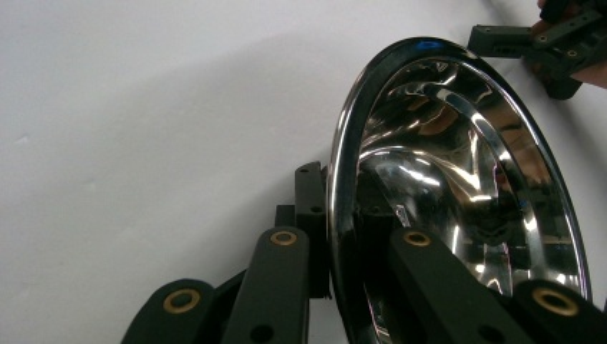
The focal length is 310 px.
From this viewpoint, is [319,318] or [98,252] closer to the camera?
[98,252]

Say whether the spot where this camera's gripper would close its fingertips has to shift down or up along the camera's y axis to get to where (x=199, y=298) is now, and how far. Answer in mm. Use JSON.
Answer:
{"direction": "down", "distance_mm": 17}

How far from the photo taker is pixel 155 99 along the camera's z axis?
0.128m

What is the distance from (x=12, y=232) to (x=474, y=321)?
0.130 meters

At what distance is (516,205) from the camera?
0.550 ft

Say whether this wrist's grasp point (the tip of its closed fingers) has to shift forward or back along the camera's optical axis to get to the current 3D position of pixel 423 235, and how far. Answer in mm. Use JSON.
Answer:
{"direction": "back", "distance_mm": 40}

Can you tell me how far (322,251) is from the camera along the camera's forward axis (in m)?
0.081

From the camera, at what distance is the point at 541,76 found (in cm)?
30.6

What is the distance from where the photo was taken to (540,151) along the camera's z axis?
0.535ft

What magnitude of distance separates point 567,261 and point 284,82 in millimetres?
164

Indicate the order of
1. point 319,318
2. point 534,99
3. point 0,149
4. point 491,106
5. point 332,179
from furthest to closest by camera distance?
point 534,99 > point 491,106 > point 319,318 > point 0,149 > point 332,179

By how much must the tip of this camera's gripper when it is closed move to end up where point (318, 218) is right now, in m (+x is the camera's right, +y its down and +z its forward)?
(-0.006, 0.005, -0.033)

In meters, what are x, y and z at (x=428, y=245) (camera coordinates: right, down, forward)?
(0.028, 0.017, 0.070)

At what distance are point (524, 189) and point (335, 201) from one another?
0.142 meters

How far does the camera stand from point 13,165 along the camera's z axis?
4.01 inches

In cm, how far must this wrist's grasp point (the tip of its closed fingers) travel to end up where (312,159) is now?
4.9

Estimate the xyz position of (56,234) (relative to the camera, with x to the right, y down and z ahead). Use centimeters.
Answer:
(-8.3, 2.1, 10.3)

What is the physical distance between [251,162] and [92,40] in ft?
0.259

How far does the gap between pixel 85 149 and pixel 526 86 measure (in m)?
0.350

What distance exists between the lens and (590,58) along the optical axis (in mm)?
223

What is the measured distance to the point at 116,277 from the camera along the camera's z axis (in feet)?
0.357

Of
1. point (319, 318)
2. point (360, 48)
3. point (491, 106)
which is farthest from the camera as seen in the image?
point (360, 48)

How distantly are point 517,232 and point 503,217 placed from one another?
0.034 feet

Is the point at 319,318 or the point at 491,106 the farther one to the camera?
the point at 491,106

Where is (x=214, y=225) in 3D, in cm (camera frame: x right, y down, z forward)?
(-3.7, 2.2, 12.9)

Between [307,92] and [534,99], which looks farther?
[534,99]

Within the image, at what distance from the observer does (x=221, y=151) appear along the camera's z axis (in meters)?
0.138
